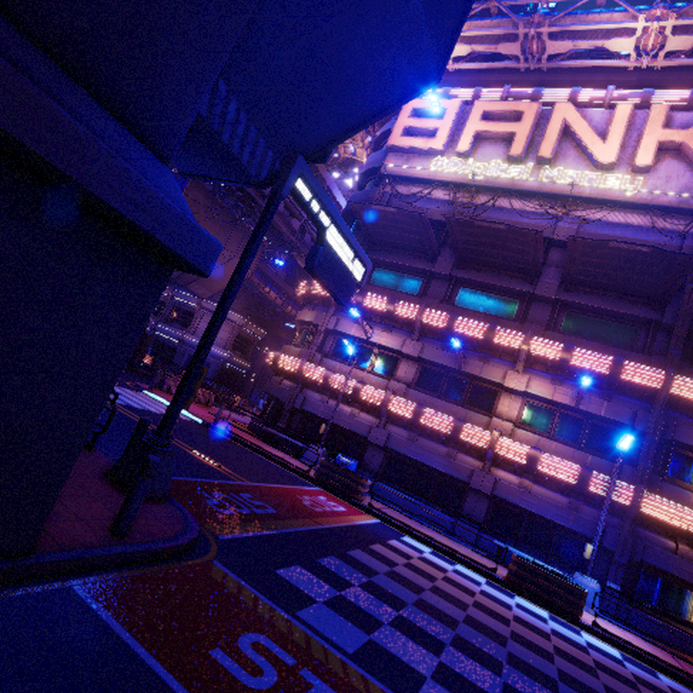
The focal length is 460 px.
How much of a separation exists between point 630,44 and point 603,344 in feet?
46.2

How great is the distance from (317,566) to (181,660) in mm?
4946

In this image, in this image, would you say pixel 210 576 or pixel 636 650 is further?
pixel 636 650

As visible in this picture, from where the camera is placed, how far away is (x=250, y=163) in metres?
10.5

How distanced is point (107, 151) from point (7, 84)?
34.8 inches

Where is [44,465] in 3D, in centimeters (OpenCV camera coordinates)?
(-309, 121, 452)

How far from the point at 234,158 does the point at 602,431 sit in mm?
18713

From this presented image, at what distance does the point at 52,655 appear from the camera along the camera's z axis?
153 inches

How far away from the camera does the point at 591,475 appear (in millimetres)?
19017

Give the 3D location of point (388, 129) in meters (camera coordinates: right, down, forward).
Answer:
(2.64, -14.15, 28.78)

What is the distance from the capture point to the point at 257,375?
193 feet

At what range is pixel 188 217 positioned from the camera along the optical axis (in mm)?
4800

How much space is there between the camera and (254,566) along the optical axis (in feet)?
25.7

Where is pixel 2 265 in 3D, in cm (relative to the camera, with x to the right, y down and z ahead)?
(-291, -68, 356)

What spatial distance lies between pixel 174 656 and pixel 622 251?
19.4 metres

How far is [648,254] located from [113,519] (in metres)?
19.3

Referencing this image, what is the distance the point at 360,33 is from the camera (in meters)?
8.76

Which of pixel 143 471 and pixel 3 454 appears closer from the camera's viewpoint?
pixel 3 454

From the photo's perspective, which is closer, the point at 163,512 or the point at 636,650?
the point at 163,512

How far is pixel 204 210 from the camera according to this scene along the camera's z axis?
30.9 meters

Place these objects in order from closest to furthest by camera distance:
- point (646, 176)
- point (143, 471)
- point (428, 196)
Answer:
1. point (143, 471)
2. point (646, 176)
3. point (428, 196)

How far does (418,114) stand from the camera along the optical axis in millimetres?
26509

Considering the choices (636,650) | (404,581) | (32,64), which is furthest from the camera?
(636,650)
